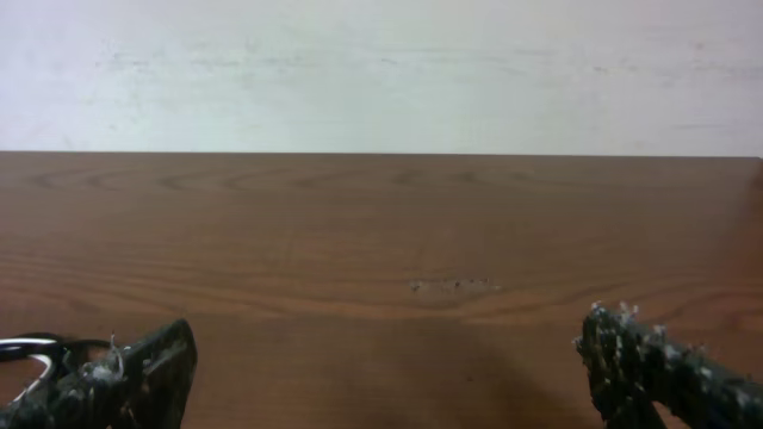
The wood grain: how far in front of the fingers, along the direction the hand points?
28.4cm

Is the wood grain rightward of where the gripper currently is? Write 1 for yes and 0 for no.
0

